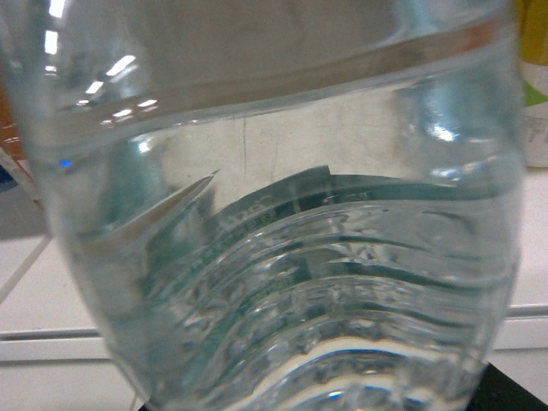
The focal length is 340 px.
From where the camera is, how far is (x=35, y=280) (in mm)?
387

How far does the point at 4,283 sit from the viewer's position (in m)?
0.392

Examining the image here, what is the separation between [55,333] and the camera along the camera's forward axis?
12.82 inches

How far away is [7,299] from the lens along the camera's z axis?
37.2cm

